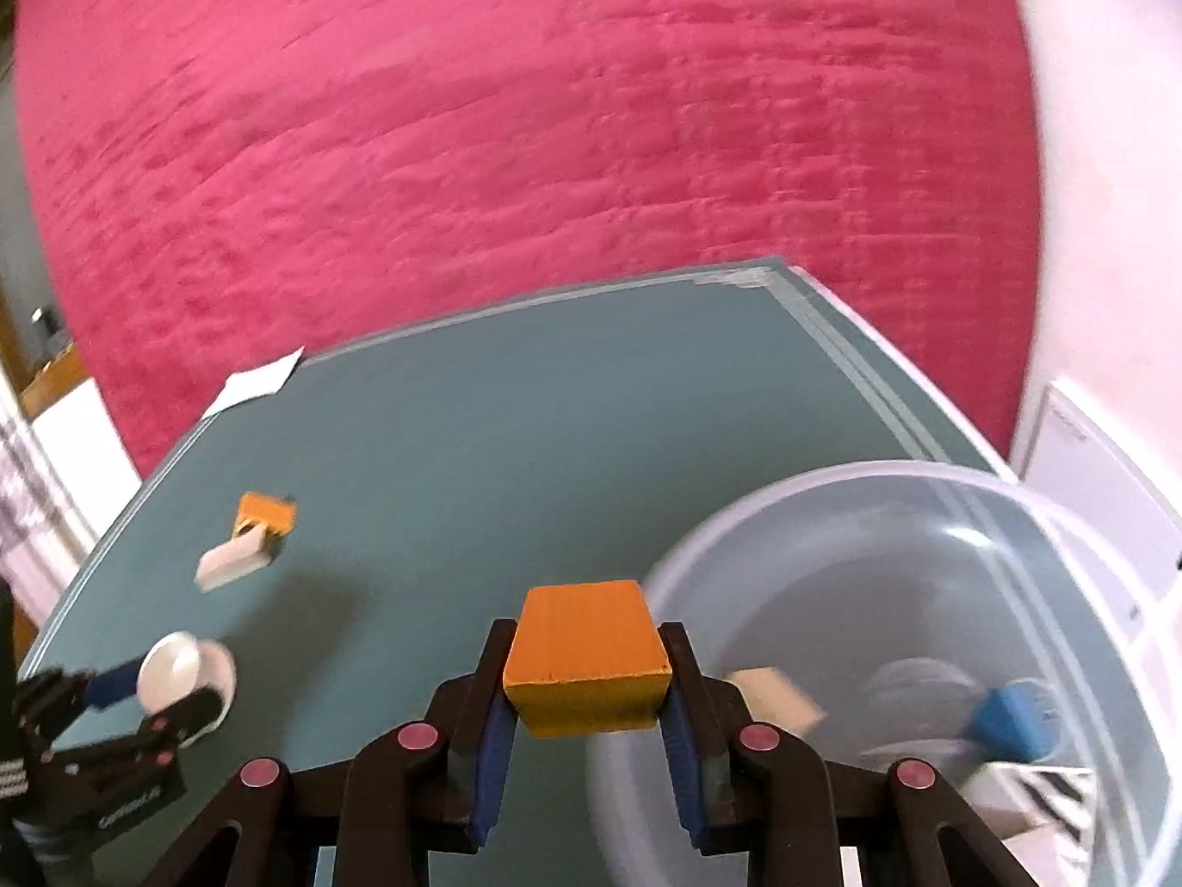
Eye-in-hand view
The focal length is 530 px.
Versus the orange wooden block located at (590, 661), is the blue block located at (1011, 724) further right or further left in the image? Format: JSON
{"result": "right"}
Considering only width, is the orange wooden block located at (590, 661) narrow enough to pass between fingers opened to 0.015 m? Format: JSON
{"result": false}
